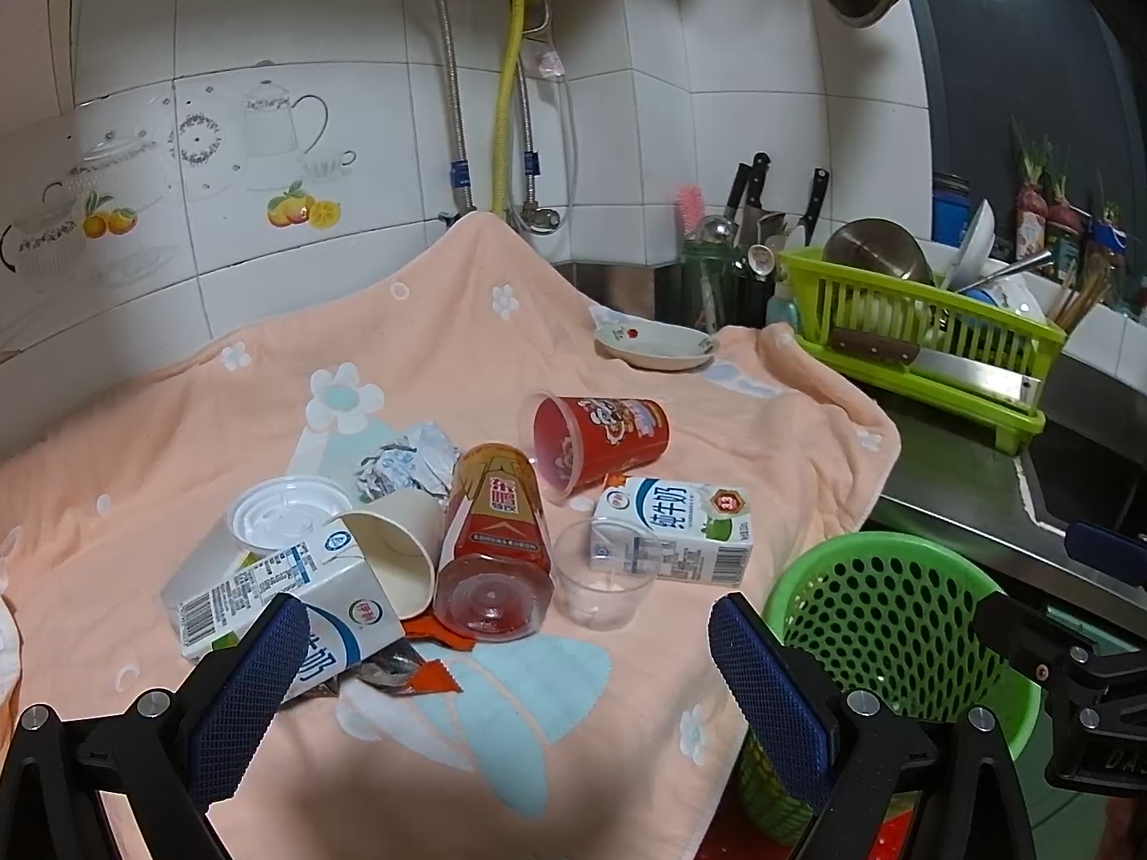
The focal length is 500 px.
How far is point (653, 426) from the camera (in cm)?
41.2
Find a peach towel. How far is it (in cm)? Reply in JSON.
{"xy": [130, 518], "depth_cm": 40.8}
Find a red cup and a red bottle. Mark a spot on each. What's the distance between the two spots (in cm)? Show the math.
Red cup: pixel (599, 438), depth ≈ 37.9 cm
Red bottle: pixel (495, 542), depth ≈ 26.3 cm
Difference across the image ≈ 9.8 cm
Depth difference = 37.9 - 26.3 = 11.6 cm
Total distance = √(difference across the image² + depth difference²) = √(9.8² + 11.6²) = 15.2 cm
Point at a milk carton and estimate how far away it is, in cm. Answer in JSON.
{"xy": [671, 530], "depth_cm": 30.2}
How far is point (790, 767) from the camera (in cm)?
6.3
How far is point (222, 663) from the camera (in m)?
0.075
